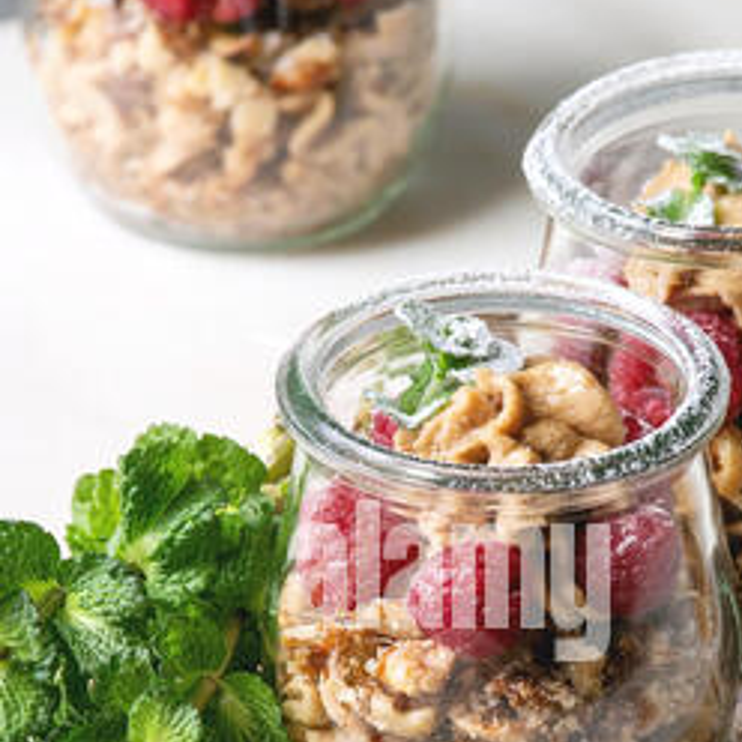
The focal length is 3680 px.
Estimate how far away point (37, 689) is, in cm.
57.5
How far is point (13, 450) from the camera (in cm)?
73.8
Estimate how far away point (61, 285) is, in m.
0.816
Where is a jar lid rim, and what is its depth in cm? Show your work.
Location: (507, 294)
Edges: (279, 390), (728, 378)
Size in pixels = √((728 − 279)² + (390 − 378)²) = 449 px
True size ≈ 6.8 cm
Depth = focal length × true size ÷ size in pixels = 3680 × 6.8 ÷ 449 = 55.7 cm
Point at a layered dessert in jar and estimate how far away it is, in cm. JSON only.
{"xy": [501, 590], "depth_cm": 53.5}
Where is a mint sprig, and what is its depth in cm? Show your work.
Location: (441, 363)
Edges: (381, 411), (486, 324)
Size in pixels = √((486 − 381)² + (411 − 324)²) = 136 px
True size ≈ 2.1 cm
Depth = focal length × true size ÷ size in pixels = 3680 × 2.1 ÷ 136 = 56.8 cm
